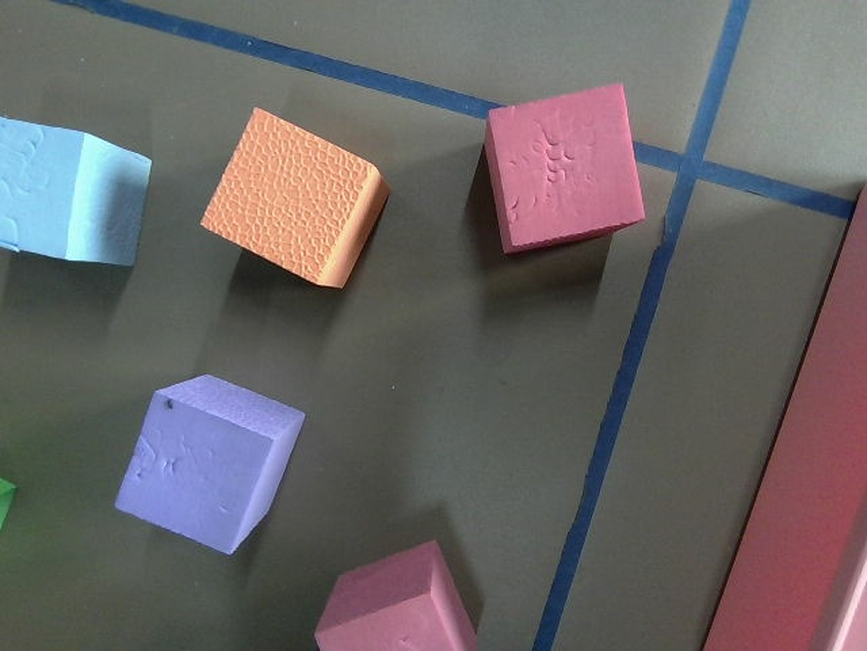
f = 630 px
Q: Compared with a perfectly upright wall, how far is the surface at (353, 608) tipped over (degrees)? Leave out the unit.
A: 4
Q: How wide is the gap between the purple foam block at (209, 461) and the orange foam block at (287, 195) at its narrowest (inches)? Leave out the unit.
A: 2.7
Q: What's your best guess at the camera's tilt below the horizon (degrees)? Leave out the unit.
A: 86
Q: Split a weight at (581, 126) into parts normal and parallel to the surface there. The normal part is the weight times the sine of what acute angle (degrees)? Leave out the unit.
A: 89
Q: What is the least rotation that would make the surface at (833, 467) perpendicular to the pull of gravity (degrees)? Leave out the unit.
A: 86
